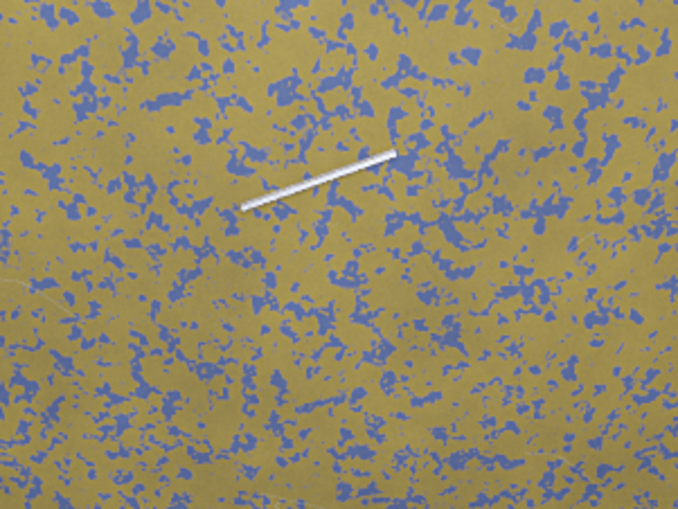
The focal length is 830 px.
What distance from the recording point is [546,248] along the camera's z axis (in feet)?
1.133

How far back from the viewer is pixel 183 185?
0.335 meters

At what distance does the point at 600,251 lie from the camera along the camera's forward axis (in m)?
0.346

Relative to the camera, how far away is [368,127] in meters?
0.326

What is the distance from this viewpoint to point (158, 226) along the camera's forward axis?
13.46 inches

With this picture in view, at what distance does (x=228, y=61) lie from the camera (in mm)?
317

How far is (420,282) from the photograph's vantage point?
0.351m

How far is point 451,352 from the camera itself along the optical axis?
0.365 metres
